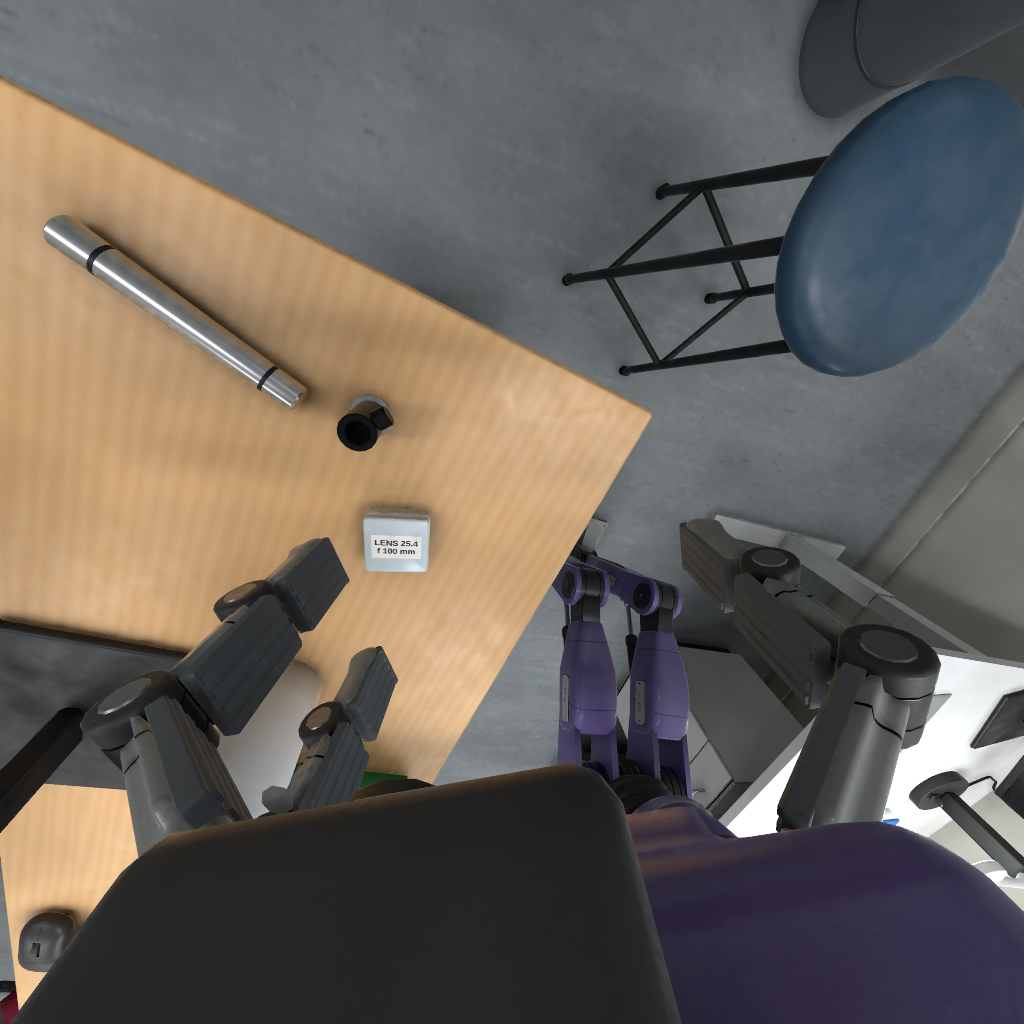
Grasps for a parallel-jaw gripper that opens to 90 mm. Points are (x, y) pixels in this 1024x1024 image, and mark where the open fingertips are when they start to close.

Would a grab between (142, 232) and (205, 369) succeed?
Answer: Yes

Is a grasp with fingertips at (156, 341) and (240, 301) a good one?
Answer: Yes

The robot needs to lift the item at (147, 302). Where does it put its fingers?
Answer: [[185, 349], [216, 297]]

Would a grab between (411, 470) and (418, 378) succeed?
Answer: No

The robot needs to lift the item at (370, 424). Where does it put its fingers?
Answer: [[361, 385], [383, 451]]

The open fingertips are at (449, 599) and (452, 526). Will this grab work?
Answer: No

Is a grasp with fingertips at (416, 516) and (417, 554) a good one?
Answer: No

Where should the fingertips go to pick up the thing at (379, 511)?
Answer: [[354, 534], [442, 536]]

